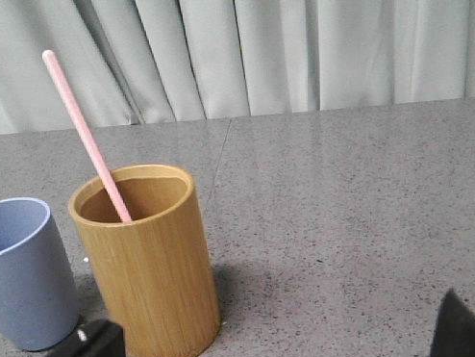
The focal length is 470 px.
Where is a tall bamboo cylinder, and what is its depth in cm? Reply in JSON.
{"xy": [149, 265], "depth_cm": 30.1}
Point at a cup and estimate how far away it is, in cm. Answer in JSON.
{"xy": [15, 268], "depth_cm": 32.6}
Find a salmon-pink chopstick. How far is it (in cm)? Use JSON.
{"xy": [87, 137], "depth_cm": 32.8}
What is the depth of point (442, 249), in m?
0.436
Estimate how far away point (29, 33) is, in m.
0.692
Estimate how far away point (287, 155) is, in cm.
62.2
